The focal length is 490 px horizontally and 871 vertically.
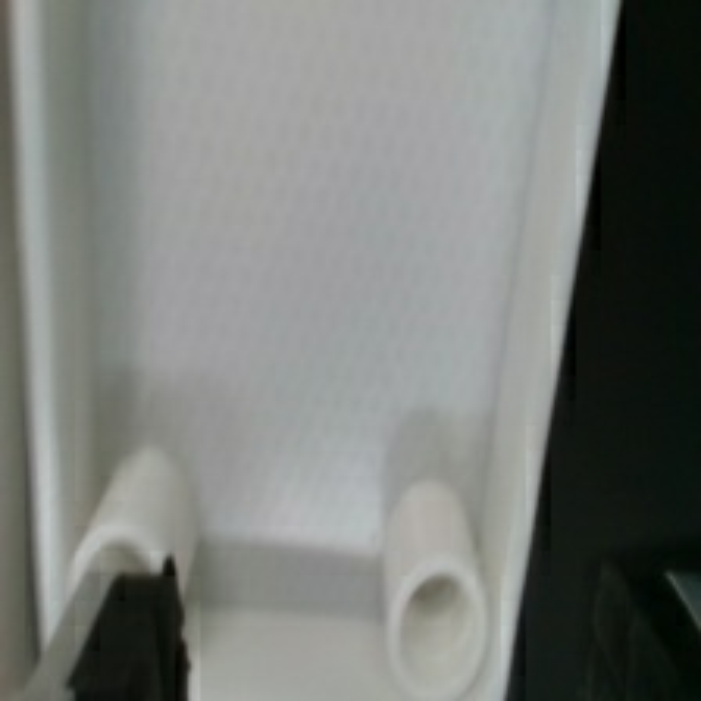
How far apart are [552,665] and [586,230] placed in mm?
105

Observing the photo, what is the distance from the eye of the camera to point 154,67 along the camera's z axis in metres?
0.150

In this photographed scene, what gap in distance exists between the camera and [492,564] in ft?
0.583

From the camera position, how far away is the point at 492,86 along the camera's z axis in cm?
15.6

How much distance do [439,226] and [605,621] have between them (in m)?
0.098

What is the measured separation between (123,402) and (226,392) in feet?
0.116

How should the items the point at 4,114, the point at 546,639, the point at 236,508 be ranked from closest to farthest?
the point at 4,114 → the point at 236,508 → the point at 546,639

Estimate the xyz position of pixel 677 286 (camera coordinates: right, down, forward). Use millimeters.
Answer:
(113, -12, 174)

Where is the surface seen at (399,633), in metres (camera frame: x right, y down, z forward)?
(0.015, 0.055, 0.167)

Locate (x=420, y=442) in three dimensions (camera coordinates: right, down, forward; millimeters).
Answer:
(24, 20, 181)

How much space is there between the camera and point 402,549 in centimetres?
17.3

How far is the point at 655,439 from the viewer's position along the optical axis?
0.614 feet

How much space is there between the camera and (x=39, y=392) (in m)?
0.141

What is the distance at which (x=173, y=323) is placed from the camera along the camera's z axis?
16.8 cm

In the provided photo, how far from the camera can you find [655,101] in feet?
0.526

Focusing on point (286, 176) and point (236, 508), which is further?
point (236, 508)

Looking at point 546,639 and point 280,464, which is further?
point 546,639

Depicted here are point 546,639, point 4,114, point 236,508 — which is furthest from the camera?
point 546,639

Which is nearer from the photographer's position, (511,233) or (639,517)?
(511,233)

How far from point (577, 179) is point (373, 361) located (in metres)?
0.072

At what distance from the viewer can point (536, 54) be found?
0.155 metres

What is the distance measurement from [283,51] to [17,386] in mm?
106

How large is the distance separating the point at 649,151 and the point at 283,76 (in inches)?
4.74
